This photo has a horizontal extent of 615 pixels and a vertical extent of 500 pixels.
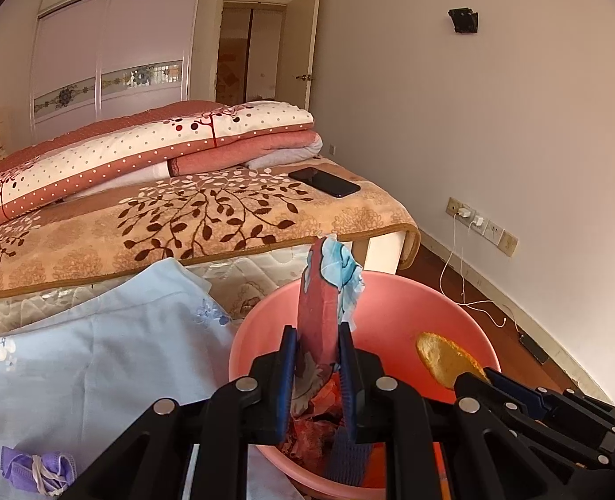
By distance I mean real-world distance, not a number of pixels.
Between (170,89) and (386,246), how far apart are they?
7.983 feet

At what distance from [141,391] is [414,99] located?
64.06 inches

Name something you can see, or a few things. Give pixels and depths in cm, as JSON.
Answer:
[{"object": "pale blue sheet", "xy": [107, 360], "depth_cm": 18.9}, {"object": "bed", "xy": [226, 218], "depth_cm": 42.4}, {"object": "red-and-blue wrapper", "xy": [326, 298], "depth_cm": 11.7}]

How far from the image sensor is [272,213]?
0.447 m

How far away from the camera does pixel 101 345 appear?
0.652ft

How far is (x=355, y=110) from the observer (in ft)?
5.905

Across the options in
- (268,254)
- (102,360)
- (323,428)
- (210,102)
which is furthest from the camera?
(210,102)

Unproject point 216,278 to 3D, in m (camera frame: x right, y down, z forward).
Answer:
(-0.153, 0.046, 0.438)

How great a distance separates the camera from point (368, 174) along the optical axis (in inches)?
72.01

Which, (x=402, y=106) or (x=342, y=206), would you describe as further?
(x=402, y=106)

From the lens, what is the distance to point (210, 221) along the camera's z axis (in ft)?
1.360

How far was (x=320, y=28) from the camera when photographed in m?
1.924

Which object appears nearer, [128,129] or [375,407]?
[375,407]

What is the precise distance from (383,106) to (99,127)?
1.682 m

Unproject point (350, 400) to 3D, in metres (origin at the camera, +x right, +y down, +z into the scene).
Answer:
(0.013, 0.044, 0.070)

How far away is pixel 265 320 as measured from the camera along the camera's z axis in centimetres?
23.4

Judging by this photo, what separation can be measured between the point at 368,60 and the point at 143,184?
1.709 meters

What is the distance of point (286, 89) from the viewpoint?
8.811 ft
